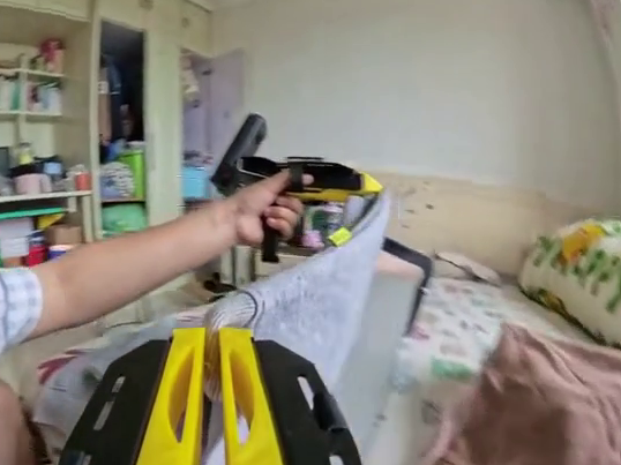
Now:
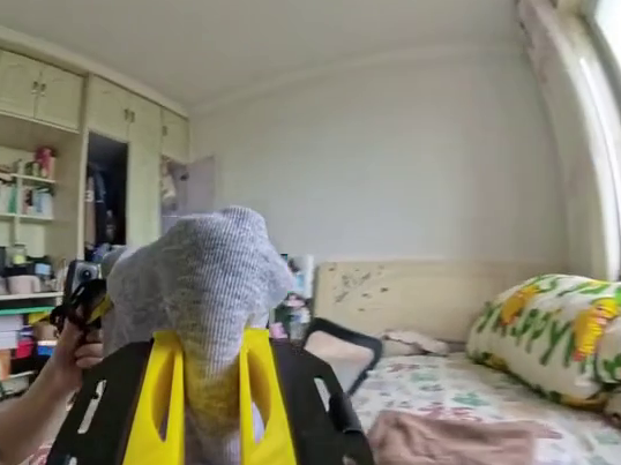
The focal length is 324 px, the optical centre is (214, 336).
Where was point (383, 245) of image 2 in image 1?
[432, 158]
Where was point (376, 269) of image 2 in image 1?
[421, 184]
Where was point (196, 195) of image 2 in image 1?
[222, 92]
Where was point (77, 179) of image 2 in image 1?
[89, 72]
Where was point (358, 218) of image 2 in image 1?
[406, 127]
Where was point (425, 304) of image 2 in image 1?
[472, 227]
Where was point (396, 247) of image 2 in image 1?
[446, 163]
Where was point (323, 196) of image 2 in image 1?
[368, 99]
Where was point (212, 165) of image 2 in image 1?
[240, 62]
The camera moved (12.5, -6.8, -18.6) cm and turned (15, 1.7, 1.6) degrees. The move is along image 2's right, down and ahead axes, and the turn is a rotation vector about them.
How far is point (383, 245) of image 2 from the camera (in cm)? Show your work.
Same point in image 1: (432, 158)
Lens distortion: too large to triangulate
Depth ≈ 223.7 cm
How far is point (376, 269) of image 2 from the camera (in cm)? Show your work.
Same point in image 1: (421, 184)
Lens distortion: too large to triangulate
Depth ≈ 225.0 cm
